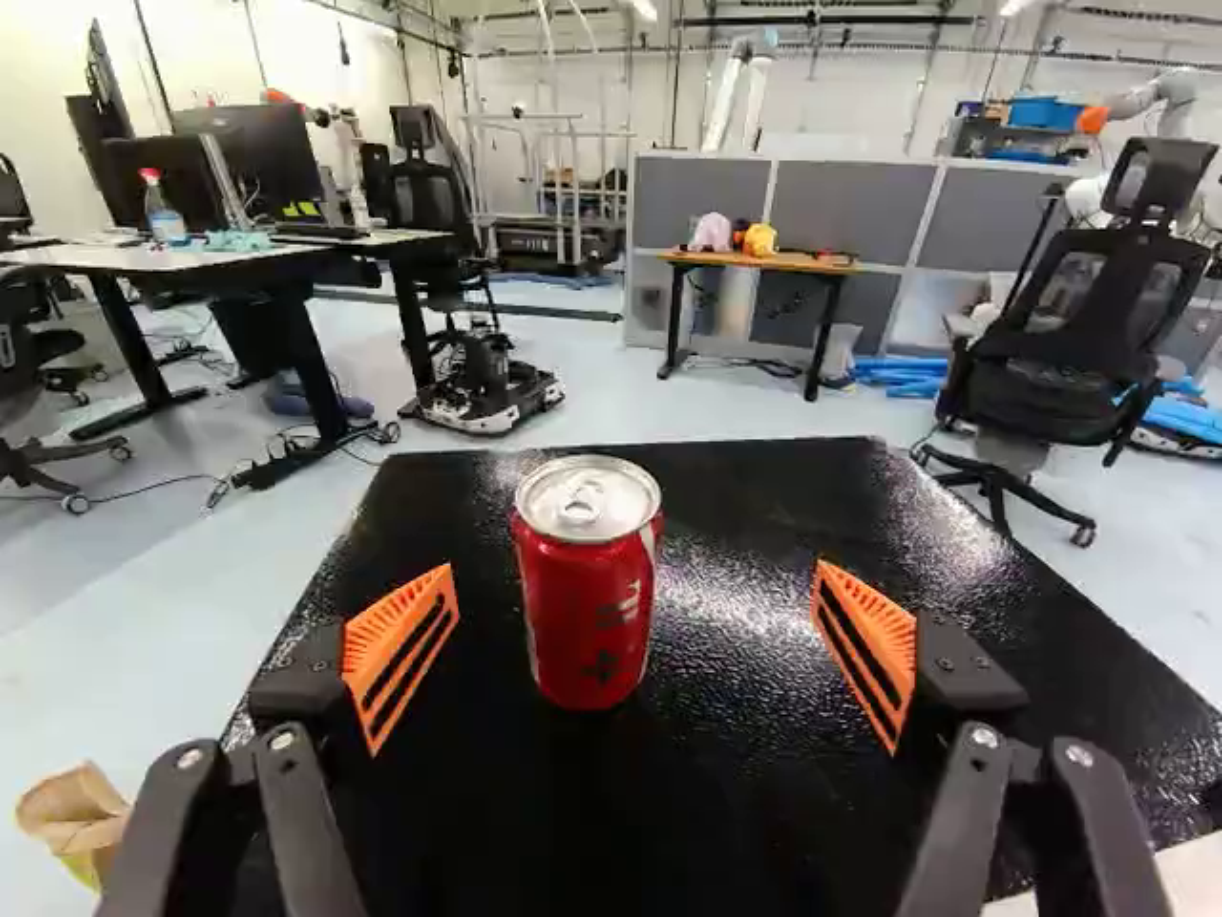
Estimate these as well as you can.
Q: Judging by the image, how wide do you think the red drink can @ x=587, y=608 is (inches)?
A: approximately 2.1 inches
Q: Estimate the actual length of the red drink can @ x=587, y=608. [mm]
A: approximately 116 millimetres
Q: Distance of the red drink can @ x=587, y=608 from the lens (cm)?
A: approximately 17.5 centimetres
